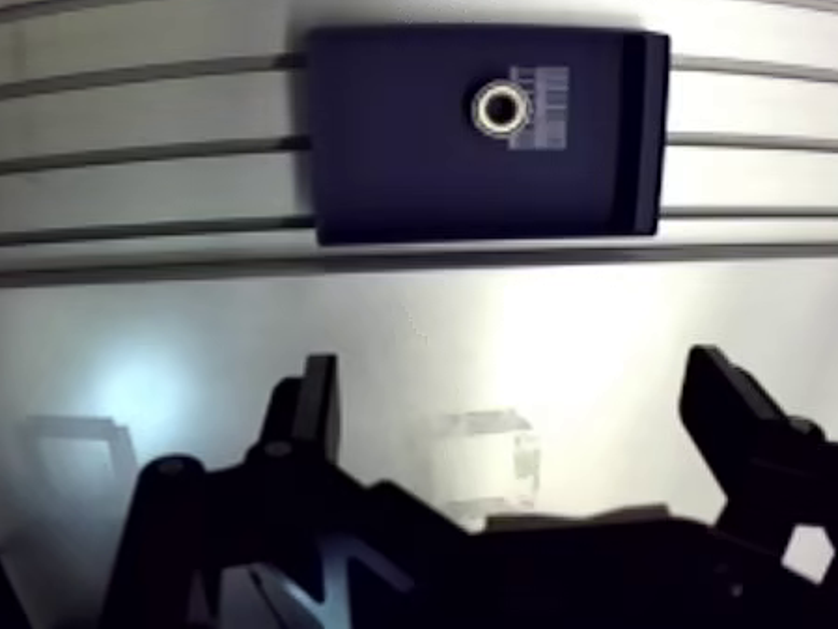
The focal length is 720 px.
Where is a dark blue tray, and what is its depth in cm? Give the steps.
Location: (385, 170)
Endpoints: (482, 25), (489, 240)
Span in pixels = √((489 − 482)² + (240 − 25)²) = 215 px
Physical span ≈ 13.1 cm
Distance = focal length × physical span / span in pixels = 720 × 13.1 / 215 = 43.9 cm
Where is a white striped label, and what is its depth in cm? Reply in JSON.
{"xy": [553, 111], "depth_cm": 41.6}
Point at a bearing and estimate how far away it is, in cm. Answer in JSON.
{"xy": [497, 107], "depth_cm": 41.1}
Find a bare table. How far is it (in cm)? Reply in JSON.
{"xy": [124, 301], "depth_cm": 44.7}
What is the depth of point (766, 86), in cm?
41.7
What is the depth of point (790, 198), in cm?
44.8
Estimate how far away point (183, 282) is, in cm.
44.4
